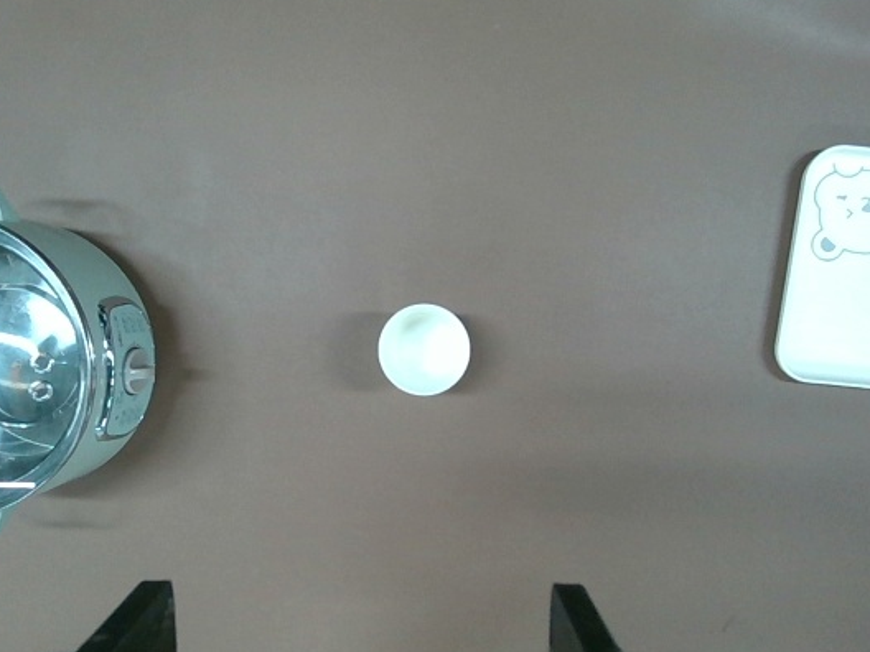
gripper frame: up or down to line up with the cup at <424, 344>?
up
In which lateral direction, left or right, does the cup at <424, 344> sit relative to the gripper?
right
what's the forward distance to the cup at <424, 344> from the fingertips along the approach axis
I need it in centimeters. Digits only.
39.1
